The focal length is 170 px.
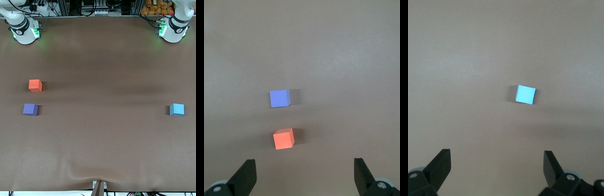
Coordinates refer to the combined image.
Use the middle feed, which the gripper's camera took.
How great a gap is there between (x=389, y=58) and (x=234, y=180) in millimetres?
652

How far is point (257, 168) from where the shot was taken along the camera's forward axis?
2.380 ft

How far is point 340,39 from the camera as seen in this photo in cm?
62.4

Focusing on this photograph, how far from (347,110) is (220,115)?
524mm

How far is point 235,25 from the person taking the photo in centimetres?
66.8

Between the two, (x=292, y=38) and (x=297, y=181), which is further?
(x=297, y=181)

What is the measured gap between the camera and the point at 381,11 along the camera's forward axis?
0.593 m

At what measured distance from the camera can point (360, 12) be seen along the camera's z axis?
60.3 centimetres

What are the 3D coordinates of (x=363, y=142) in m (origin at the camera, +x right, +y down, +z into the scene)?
(0.251, 0.183, 0.655)

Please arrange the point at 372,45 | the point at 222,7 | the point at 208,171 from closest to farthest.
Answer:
the point at 372,45 < the point at 222,7 < the point at 208,171

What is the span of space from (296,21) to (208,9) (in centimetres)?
34.4

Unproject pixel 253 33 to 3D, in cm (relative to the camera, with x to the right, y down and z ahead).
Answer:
(-18.5, -25.0, 66.3)

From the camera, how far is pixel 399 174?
651 millimetres

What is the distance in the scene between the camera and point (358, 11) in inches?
23.77

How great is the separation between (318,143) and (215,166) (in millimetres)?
462

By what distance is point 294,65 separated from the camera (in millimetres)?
656

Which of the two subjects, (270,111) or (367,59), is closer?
(367,59)
